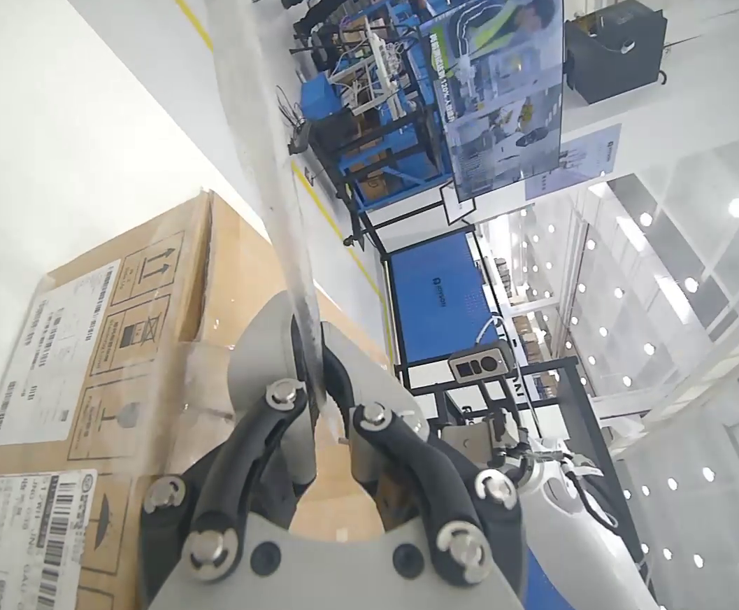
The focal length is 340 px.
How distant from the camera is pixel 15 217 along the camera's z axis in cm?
20.7

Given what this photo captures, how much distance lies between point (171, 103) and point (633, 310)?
569.6 cm

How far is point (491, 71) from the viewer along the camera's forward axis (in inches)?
86.83

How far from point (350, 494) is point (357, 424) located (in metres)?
0.188

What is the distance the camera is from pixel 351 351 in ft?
0.362

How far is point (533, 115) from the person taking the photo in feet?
8.103

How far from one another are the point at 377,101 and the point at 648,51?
7.858ft

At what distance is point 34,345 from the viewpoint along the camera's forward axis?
177 millimetres

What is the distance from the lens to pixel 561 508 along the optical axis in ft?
1.231

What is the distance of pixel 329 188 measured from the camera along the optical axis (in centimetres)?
303.5

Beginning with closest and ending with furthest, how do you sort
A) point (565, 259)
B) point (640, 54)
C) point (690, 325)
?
point (640, 54), point (690, 325), point (565, 259)

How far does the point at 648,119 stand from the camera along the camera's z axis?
3.184 meters

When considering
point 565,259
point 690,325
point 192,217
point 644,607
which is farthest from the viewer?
point 565,259

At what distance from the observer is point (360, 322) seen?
291.3cm

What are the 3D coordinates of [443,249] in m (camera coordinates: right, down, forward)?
(0.847, -0.636, 3.972)

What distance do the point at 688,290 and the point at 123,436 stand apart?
5665mm

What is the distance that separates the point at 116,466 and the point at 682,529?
21.530 feet

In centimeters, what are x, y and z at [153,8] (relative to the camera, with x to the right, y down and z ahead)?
(-96.5, -134.6, 139.3)

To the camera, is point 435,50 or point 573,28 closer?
point 435,50

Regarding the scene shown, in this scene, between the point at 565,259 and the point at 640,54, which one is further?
the point at 565,259

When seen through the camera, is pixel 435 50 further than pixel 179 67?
Yes

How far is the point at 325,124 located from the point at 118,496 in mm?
2766

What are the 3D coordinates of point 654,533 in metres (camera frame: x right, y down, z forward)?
(4.151, 3.280, 4.662)
